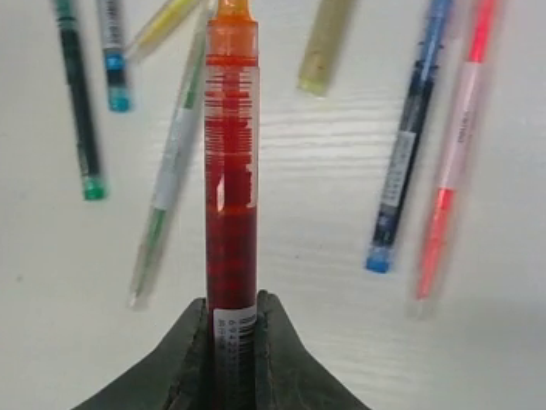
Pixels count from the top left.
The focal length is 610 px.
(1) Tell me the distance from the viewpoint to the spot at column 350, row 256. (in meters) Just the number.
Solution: 0.257
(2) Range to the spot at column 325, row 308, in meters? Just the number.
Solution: 0.261
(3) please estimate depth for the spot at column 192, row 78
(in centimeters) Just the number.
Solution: 28.1
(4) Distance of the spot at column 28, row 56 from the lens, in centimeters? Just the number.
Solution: 32.2
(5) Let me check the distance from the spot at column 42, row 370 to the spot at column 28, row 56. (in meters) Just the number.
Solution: 0.167
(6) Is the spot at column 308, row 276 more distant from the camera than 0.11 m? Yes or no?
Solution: yes
